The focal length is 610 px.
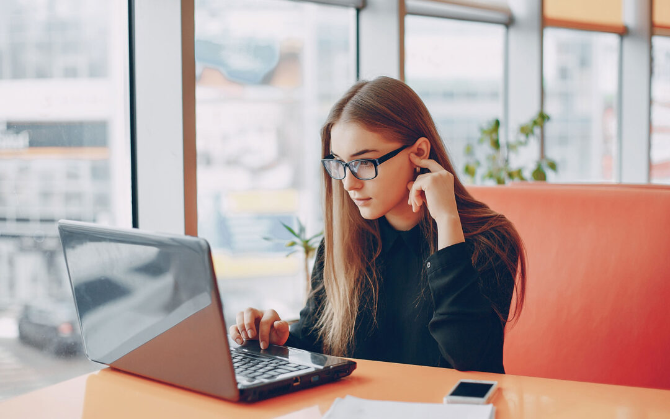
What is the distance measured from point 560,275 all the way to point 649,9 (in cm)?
376

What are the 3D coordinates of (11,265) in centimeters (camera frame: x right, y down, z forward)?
(-107, 19, 201)

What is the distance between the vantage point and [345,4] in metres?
3.17

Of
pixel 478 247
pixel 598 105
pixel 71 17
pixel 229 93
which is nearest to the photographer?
pixel 478 247

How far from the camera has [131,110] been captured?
91.3 inches

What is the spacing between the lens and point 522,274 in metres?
1.42

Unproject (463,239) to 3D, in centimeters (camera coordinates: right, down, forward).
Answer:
(26, 6, 124)

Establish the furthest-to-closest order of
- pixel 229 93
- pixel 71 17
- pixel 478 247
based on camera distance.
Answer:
1. pixel 229 93
2. pixel 71 17
3. pixel 478 247

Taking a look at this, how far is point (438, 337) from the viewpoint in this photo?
1188 millimetres

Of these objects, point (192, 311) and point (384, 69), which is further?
point (384, 69)

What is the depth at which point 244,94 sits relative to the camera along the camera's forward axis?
297 centimetres

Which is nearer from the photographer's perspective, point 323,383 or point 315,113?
point 323,383

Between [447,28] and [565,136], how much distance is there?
48.6 inches

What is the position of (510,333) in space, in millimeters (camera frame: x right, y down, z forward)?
(469, 332, 1630)

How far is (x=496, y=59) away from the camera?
3973 millimetres

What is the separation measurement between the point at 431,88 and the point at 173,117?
1834 mm

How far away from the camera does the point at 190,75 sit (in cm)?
223

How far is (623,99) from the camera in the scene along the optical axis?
4652 millimetres

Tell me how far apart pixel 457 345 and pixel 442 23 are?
9.59 ft

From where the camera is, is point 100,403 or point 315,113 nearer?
point 100,403

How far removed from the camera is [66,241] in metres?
0.97

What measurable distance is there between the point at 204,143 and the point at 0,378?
1277 millimetres

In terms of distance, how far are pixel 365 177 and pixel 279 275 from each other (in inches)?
73.1
